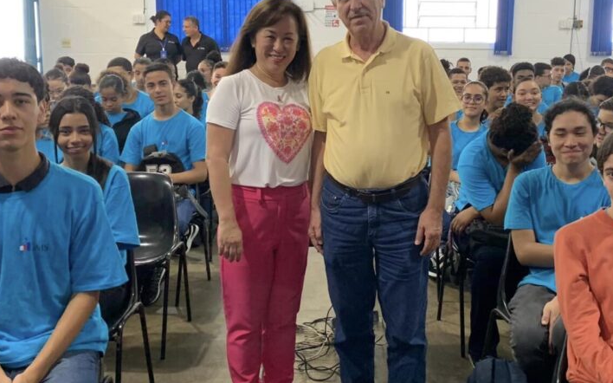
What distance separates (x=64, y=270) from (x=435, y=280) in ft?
8.30

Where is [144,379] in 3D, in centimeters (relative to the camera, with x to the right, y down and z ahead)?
(-66, 76, 283)

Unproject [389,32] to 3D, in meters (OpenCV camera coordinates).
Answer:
(0.25, -0.48, 2.00)

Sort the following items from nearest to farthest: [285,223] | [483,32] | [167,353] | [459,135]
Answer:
[285,223] < [167,353] < [459,135] < [483,32]

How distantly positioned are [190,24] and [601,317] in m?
7.14

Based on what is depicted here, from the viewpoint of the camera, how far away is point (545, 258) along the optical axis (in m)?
2.18

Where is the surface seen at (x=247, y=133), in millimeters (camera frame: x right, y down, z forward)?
(-186, -186, 2140)

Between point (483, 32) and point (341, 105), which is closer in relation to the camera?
point (341, 105)

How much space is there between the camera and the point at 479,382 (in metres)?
1.86

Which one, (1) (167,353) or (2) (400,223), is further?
(1) (167,353)

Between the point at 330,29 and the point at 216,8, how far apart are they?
152 cm

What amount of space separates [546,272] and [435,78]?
794 millimetres

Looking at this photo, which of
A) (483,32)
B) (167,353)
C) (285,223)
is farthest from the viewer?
(483,32)

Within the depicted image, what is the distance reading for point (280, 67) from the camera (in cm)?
216

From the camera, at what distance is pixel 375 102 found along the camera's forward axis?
77.5 inches

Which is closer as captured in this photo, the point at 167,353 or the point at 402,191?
the point at 402,191

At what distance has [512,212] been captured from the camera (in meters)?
2.26

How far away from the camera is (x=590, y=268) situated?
1725 mm

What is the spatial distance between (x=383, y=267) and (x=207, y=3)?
7362 millimetres

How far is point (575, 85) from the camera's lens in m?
4.74

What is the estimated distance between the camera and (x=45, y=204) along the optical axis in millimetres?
1780

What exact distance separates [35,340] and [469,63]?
7.39 meters

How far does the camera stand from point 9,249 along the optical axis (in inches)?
69.0
